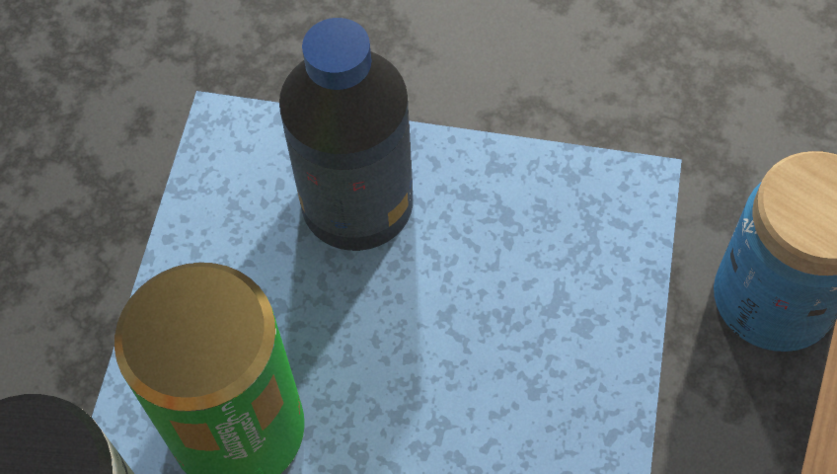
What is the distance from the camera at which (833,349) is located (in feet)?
4.401

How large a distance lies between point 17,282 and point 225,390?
0.213 meters

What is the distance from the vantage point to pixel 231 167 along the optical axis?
0.680 metres

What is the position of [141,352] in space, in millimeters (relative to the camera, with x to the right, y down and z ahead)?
(-112, 46, 497)

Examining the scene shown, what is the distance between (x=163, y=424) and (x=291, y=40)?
284 millimetres

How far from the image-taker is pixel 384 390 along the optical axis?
61.7 centimetres

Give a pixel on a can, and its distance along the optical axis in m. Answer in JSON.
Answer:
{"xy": [211, 370], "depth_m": 0.493}

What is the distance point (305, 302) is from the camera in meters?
0.641

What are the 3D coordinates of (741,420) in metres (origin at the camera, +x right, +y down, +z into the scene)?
(0.159, 0.090, 0.606)

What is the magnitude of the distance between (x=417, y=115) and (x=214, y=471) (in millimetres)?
239

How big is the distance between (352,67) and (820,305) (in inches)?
9.46

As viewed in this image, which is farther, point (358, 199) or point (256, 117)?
point (256, 117)

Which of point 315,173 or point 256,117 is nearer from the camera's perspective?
point 315,173

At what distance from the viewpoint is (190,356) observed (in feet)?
1.627

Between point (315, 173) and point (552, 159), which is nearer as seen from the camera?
point (315, 173)

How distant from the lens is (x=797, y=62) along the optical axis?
70.5cm

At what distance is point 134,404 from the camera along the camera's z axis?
617 millimetres

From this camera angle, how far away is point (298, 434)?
1.935ft
